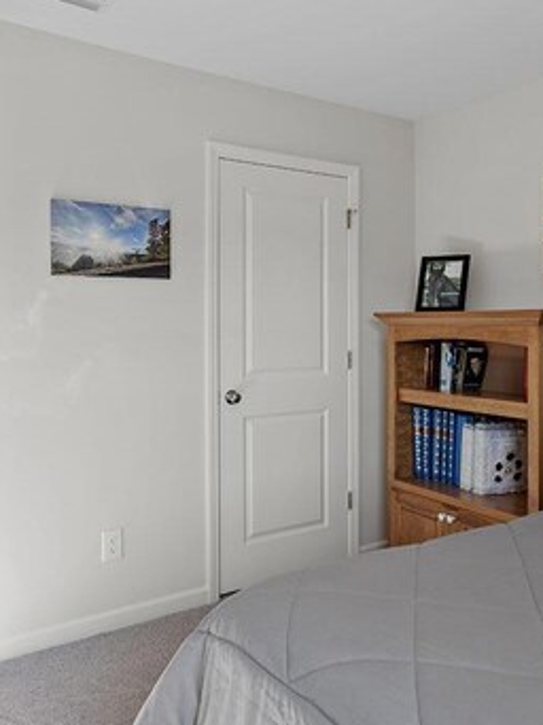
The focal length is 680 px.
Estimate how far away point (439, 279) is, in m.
3.39
